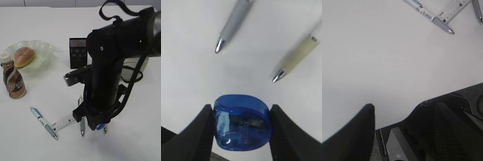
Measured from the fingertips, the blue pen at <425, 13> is 29.7 centimetres away.
